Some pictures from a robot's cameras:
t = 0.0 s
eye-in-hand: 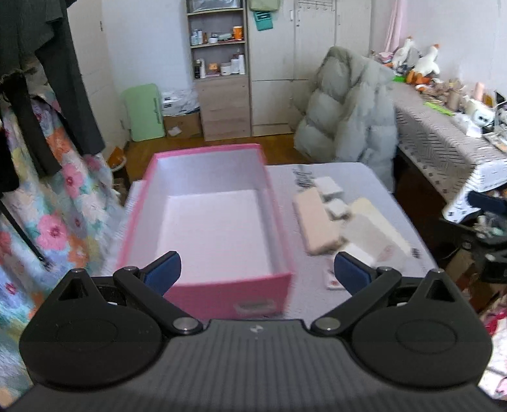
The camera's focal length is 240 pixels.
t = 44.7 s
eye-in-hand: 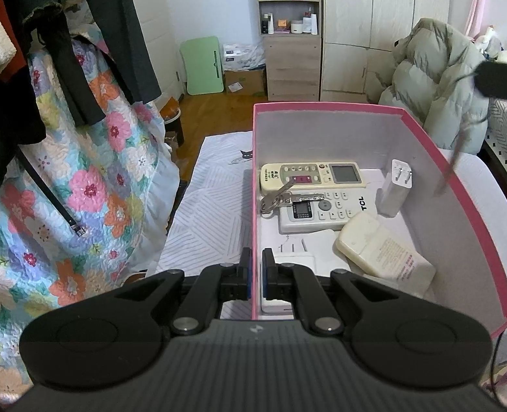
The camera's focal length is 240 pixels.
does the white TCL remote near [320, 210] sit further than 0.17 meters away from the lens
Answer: Yes
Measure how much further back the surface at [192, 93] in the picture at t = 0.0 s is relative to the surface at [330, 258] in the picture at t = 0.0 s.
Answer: 1.670 meters
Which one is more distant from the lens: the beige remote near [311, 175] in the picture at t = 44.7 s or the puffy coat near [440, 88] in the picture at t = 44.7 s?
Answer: The puffy coat
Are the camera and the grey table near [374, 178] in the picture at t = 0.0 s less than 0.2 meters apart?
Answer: No
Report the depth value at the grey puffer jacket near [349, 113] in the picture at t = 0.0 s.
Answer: 0.887 meters
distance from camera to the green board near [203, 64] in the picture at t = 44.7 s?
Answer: 2.011 meters
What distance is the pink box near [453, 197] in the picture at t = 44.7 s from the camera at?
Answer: 0.182 meters
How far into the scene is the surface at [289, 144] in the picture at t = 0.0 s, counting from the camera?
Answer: 2.154 meters
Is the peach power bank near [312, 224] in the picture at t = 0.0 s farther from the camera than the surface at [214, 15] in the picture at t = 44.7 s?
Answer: No
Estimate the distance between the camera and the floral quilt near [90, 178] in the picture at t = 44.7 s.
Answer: 0.628 meters
